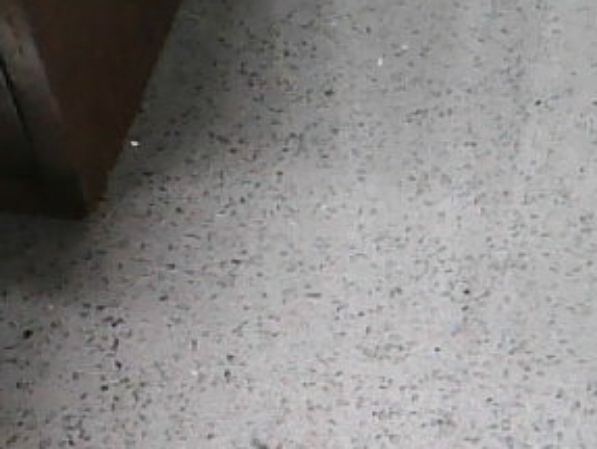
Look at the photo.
Prompt: Looking at this photo, what's the depth of the point at (x=30, y=175)? [centimeters] Answer in JSON.
Response: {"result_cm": 32.1}

Prompt: How far is the point at (x=431, y=71) beyond the point at (x=200, y=254) as seen from the camera? [centimeters] Answer in JSON.
Response: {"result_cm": 4.9}

Prompt: how far the point at (x=279, y=123) from the point at (x=30, y=175)
[centimeters] Answer in JSON.
Response: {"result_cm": 8.9}

Prompt: In three-dimensional space, how far apart are the point at (x=348, y=86) and the point at (x=425, y=177)? [centimeters] Answer in JSON.
Response: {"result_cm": 5.1}

Prompt: Distance of the point at (x=431, y=71) relative to the point at (x=200, y=254)? [centimeters] Answer in JSON.
Response: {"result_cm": 11.4}

